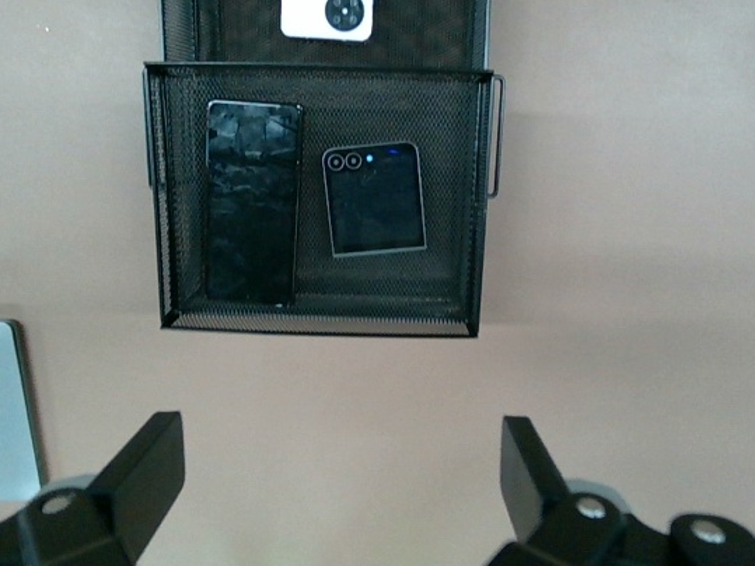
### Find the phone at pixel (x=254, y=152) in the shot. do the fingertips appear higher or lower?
lower

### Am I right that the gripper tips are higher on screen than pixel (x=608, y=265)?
no

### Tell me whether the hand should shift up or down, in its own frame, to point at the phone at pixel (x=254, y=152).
up

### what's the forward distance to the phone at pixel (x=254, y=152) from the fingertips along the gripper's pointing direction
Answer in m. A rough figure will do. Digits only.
0.25

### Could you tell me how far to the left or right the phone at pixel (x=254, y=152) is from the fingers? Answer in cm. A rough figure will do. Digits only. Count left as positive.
8

